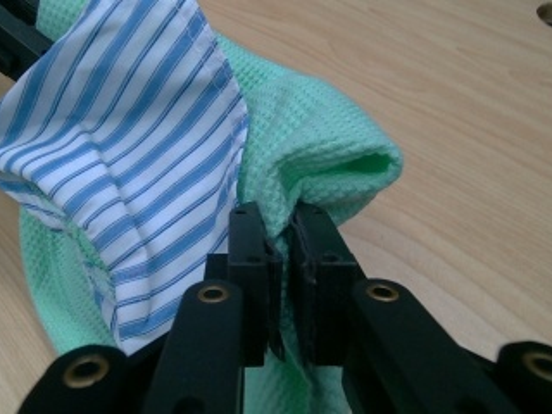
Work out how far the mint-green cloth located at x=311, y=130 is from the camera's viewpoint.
96 millimeters, roughly.
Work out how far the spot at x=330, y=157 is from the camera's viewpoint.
94 millimeters, roughly.
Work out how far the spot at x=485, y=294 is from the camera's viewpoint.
177 millimeters, roughly.
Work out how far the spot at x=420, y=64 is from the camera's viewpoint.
271 millimeters, roughly.
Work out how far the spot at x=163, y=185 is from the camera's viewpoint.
108 millimeters, roughly.
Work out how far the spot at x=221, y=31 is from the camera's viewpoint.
280 millimeters, roughly.
